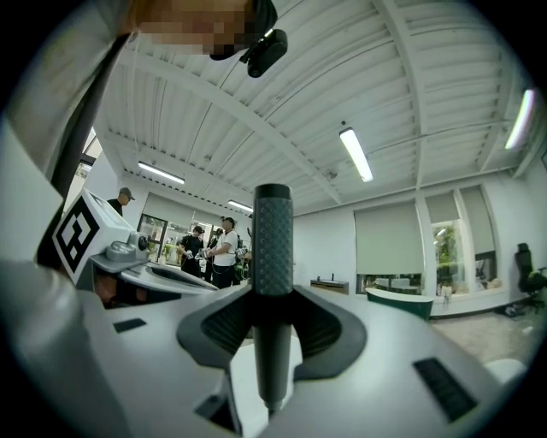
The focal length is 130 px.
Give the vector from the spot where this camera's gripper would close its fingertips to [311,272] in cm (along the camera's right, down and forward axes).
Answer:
(106.2, 143.4, 334.7)

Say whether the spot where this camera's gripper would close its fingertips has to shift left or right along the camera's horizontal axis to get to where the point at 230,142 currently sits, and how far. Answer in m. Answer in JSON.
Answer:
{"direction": "left", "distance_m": 0.739}

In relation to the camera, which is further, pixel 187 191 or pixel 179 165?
pixel 187 191

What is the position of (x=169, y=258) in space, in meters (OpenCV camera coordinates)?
(-3.444, 1.272, 3.483)

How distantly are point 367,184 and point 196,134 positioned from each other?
357.1cm

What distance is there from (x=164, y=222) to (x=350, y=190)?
5587 mm

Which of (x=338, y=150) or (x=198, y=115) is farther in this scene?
(x=338, y=150)

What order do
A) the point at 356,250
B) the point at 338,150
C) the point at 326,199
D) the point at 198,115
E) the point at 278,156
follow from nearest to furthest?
the point at 198,115
the point at 338,150
the point at 278,156
the point at 356,250
the point at 326,199

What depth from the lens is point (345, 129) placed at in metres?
1.226

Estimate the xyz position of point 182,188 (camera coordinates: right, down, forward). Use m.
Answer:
(-2.978, -1.021, 3.621)

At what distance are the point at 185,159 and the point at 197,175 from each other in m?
0.448

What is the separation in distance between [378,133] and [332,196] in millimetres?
1637

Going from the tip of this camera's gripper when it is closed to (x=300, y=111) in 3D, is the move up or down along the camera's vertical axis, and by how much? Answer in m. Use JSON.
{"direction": "up", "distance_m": 1.437}

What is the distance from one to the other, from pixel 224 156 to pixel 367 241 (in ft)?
12.101

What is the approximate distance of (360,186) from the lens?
2656 millimetres

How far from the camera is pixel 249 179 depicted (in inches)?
115.47

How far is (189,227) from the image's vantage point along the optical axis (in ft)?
13.149

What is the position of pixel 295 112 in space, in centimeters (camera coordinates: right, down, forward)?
(26.8, -138.0, 136.8)

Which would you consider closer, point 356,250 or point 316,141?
point 316,141

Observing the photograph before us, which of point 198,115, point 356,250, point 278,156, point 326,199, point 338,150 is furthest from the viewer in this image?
point 326,199

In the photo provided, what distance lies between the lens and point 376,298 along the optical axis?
1636 mm

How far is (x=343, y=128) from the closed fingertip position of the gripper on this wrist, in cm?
212.8

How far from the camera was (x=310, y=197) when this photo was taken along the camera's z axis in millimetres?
3454

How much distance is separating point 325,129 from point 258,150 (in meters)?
1.141

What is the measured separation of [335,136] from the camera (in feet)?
5.280

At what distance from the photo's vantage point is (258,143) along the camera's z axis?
1.930 metres

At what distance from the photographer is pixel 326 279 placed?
3.106 m
